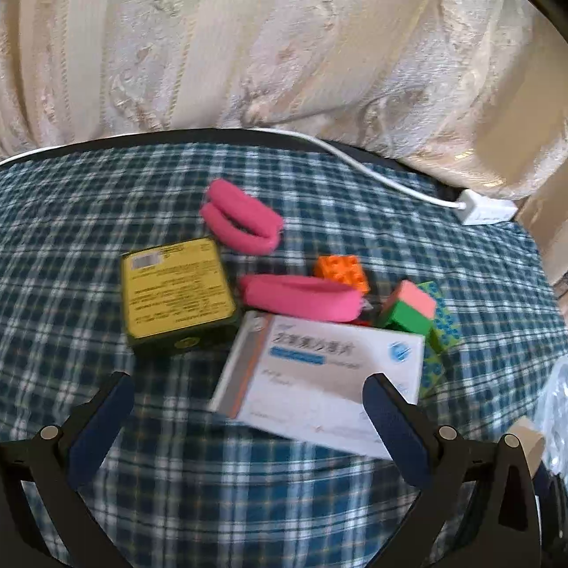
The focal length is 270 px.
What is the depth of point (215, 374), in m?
0.157
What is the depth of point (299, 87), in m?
0.245
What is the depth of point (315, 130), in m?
0.308
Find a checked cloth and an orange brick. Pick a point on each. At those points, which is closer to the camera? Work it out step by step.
Checked cloth: pixel (218, 491), depth: about 12.1 cm
Orange brick: pixel (335, 267), depth: about 18.2 cm
Depths: 12.1 < 18.2
Closer to the camera: checked cloth
